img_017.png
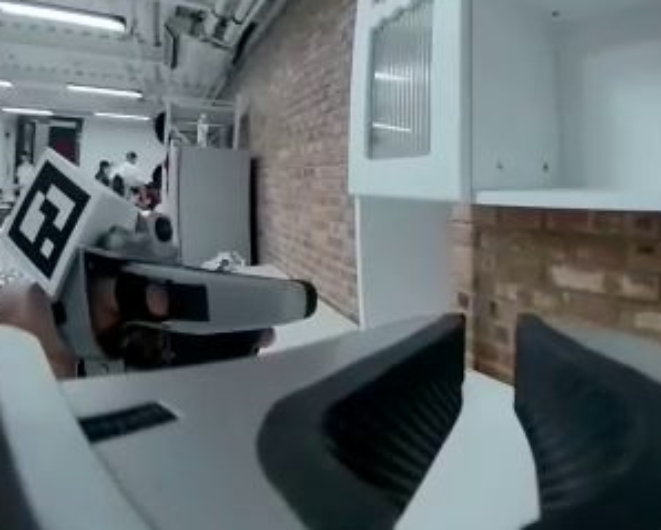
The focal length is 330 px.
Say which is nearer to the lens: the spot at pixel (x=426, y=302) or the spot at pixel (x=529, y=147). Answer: The spot at pixel (x=529, y=147).
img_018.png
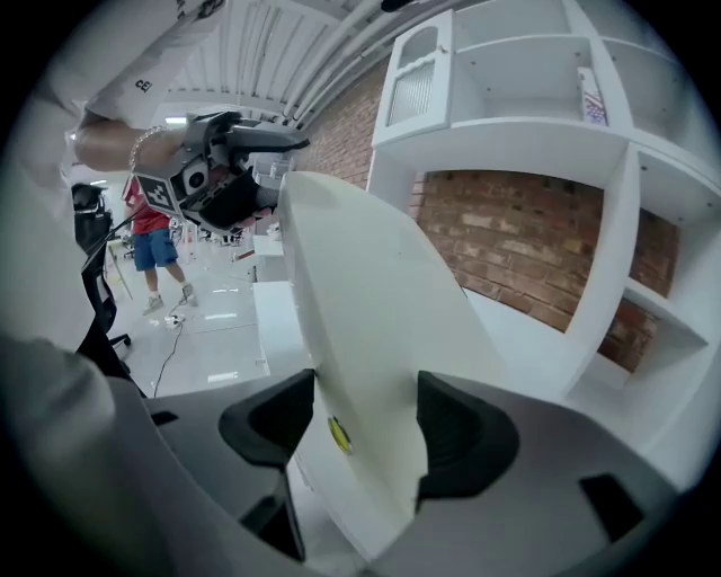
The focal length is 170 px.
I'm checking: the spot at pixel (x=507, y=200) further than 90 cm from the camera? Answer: No.
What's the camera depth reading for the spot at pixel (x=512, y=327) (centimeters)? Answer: 39.0 cm.
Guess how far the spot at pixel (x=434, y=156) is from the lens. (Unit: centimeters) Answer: 46.2 cm.
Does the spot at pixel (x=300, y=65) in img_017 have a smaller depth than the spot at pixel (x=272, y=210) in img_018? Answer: No.
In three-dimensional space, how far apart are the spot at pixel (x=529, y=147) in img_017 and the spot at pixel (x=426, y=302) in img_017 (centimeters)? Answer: 42.7 cm.
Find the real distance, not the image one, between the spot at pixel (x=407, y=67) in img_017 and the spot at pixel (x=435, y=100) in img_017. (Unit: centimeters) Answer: 10.4 cm.
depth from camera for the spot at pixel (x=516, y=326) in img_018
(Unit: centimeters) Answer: 38.3 cm.
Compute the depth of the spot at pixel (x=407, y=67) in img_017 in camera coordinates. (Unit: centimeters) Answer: 43.5 cm.
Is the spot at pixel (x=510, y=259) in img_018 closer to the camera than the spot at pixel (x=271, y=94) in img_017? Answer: Yes.
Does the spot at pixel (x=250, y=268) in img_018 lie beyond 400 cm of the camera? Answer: No.
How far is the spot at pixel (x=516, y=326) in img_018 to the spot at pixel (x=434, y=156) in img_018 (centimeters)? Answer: 59.3 cm.
